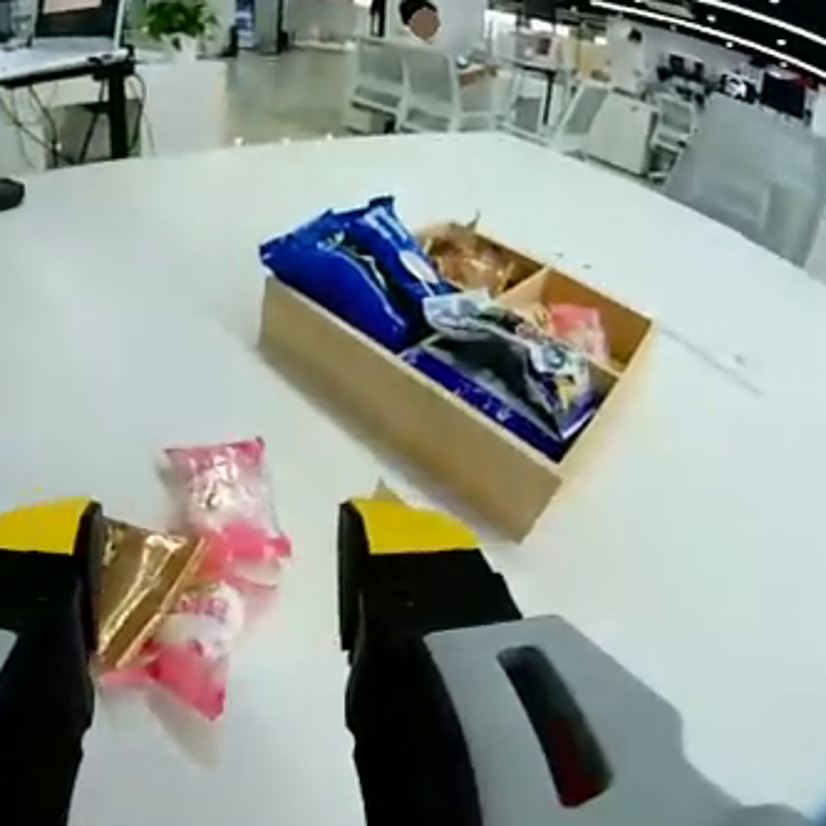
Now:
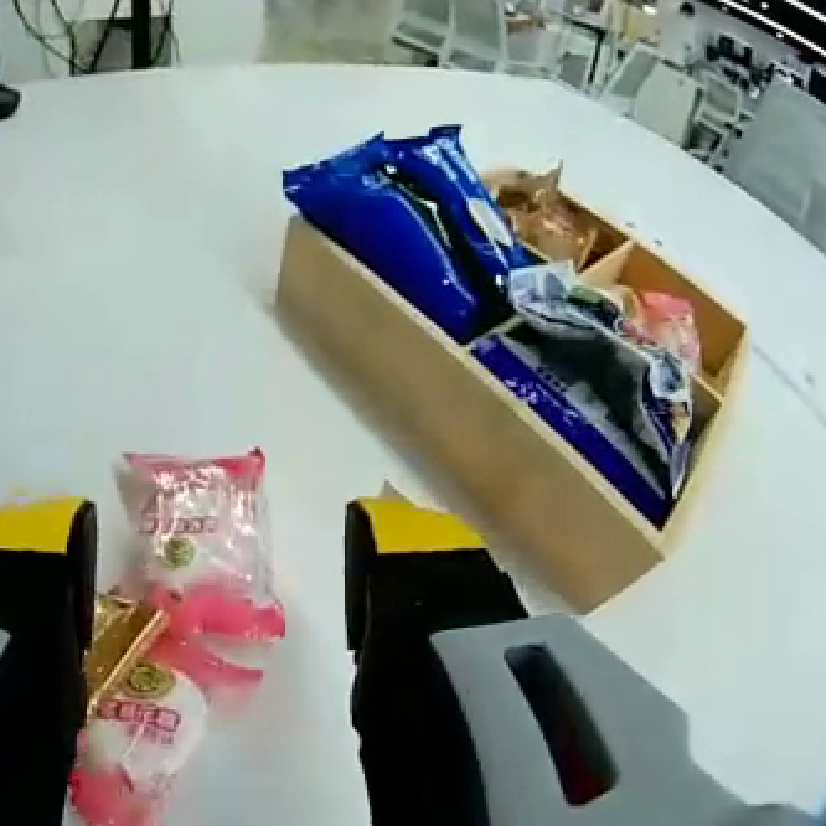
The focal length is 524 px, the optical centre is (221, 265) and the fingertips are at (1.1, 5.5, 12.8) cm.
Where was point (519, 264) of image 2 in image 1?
[439, 294]
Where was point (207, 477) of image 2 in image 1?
[225, 455]
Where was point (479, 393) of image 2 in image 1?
[414, 387]
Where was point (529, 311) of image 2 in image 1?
[441, 324]
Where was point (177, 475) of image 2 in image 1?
[202, 456]
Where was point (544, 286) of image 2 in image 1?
[458, 307]
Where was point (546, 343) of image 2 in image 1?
[459, 346]
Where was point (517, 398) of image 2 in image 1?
[441, 386]
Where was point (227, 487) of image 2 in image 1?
[239, 461]
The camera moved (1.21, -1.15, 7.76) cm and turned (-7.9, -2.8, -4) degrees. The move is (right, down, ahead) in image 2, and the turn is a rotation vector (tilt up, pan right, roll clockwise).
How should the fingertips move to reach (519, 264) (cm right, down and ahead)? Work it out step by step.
Match in image 1: (439, 294)
Lens distortion: too large to triangulate
Depth ≈ 21.4 cm
Right of the camera ≈ 13.8 cm
Down from the camera ≈ -0.1 cm
From the fingertips = (right, down, depth) - fingertips = (13.8, -0.1, 21.4) - (1.1, 5.5, 12.8) = (12.7, -5.6, 8.6) cm
Between the fingers? no
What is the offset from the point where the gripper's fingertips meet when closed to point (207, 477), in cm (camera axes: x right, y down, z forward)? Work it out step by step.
Match in image 1: (225, 455)
Lens distortion: small
Corrected for the turn = (225, 455) rotated by (7.9, 2.8, 4) degrees = (240, 378)
Disparity in y = 378 - 477 = -99 px
Pixels from centre = 378 - 265 = 113 px
Depth = (focal length * move down - pixels from centre * move ahead) / disparity = (524 * (-1.15) - 113 * 7.76) / (-99) = (-602.6 - 876.88) / (-99) = -1479.48 / (-99) = 14.9 cm
Right of the camera ≈ -0.4 cm
Down from the camera ≈ 6.4 cm
From the fingertips = (right, down, depth) - fingertips = (-0.4, 6.4, 14.9) - (1.1, 5.5, 12.8) = (-1.5, 0.9, 2.1) cm
Between the fingers? no
